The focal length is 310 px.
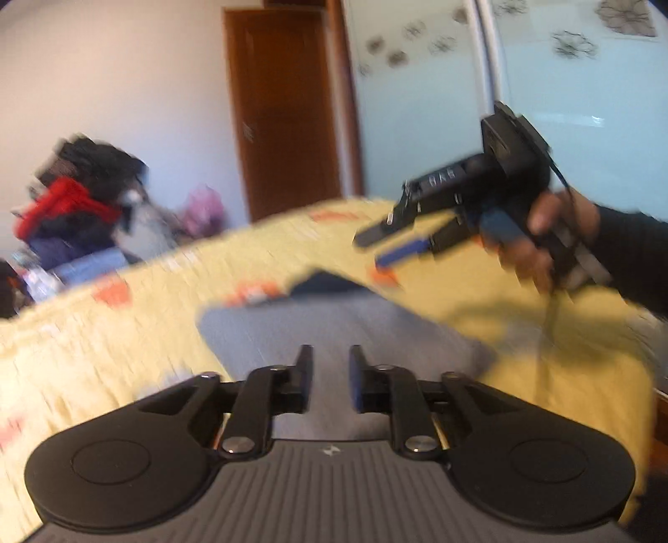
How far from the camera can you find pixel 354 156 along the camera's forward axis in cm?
158.3

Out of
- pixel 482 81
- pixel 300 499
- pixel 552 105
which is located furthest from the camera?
pixel 482 81

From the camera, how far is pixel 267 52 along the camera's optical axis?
6.849 feet

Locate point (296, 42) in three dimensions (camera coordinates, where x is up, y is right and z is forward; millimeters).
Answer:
(2072, -319, 2164)

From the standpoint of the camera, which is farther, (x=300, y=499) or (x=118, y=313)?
(x=118, y=313)

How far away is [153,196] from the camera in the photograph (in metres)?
2.067

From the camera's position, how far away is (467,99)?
3.036ft

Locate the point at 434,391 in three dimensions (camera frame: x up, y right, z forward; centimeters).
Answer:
(-3.5, 3.1, 8.9)

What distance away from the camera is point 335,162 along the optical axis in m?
2.771

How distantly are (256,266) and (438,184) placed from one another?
0.415 meters

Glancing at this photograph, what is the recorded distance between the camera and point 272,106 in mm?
2297

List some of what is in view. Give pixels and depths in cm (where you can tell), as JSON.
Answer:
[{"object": "brown door", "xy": [288, 109], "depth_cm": 237.5}, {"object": "pale blue wardrobe", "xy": [585, 84]}, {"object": "yellow bedspread", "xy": [125, 334], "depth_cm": 40.0}, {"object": "grey garment", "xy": [334, 330]}]

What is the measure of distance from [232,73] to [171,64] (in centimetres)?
51.7

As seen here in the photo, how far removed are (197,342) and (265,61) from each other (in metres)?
2.602

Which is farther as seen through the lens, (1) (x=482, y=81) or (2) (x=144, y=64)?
(2) (x=144, y=64)

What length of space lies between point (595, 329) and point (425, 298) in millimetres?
244

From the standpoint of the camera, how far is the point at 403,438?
61 mm

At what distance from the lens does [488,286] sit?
1.383 feet
